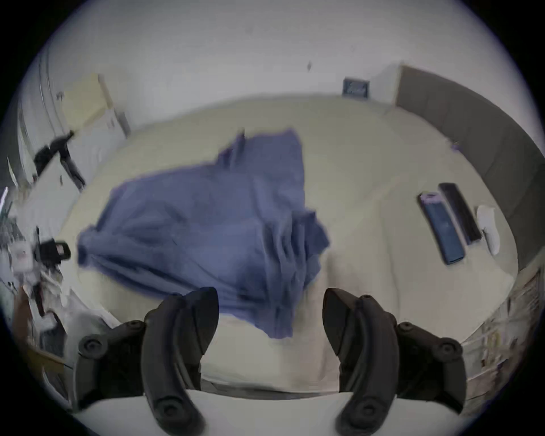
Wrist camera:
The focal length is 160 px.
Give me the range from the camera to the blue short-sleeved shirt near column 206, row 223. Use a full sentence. The camera sees the blue short-sleeved shirt near column 206, row 223 at a depth of 253mm.
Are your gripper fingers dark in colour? Yes, my gripper fingers are black.
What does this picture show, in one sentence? It shows a wrinkled blue piece of clothing lying on a pale bed-like surface, seen from above my gripper.
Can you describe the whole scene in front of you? A crumpled blue garment lies spread out on a large pale surface that looks like a bed, with a grey padded panel along the right side. A few small items, including a phone-like object, rest near the right edge, and there is clutter off to the left. My two dark gripper fingers reach in from the bottom of the view.
